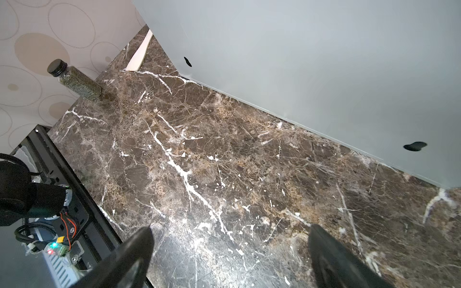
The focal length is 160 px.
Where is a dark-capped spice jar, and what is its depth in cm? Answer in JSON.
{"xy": [75, 79], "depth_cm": 42.3}
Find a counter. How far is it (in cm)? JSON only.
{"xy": [269, 163], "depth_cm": 29.2}
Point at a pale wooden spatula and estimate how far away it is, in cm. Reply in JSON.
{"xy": [139, 52], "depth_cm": 51.1}
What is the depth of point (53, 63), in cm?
40.1
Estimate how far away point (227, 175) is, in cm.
30.3
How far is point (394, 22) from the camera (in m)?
0.116
